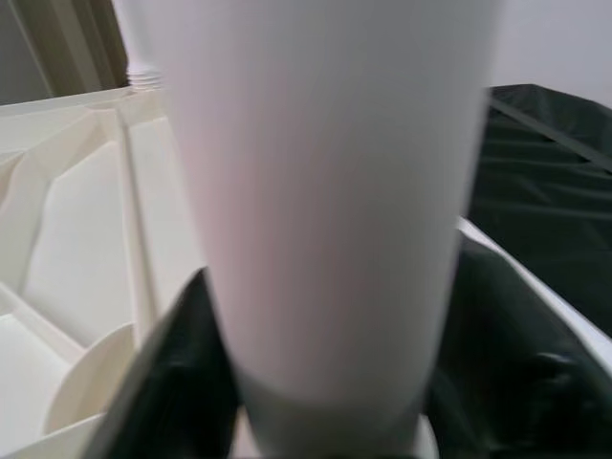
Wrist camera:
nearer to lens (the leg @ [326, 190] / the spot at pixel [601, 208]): the leg @ [326, 190]
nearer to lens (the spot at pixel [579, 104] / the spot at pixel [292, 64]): the spot at pixel [292, 64]
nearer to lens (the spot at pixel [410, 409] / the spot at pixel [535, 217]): the spot at pixel [410, 409]
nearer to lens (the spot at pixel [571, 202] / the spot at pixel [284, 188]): the spot at pixel [284, 188]
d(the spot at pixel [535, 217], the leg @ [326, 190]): 224 millimeters
